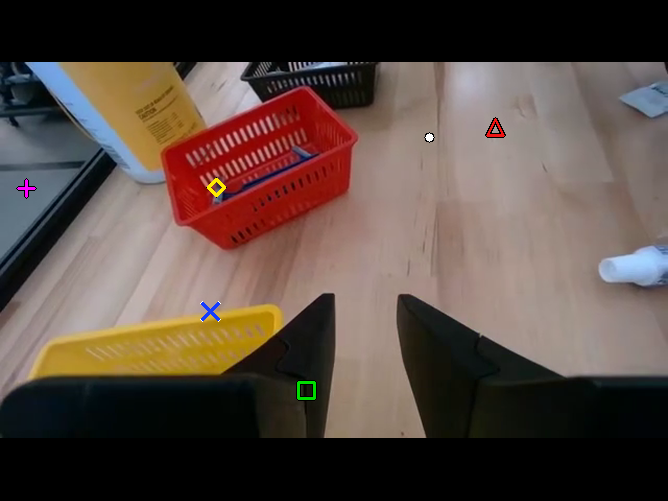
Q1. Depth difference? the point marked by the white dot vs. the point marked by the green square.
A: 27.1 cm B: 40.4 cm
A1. A

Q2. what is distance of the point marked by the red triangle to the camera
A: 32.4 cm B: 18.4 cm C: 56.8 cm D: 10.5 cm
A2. A

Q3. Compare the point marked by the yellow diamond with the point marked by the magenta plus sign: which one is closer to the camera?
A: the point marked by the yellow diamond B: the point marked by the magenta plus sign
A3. A

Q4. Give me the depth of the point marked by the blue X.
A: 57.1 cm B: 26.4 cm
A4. B

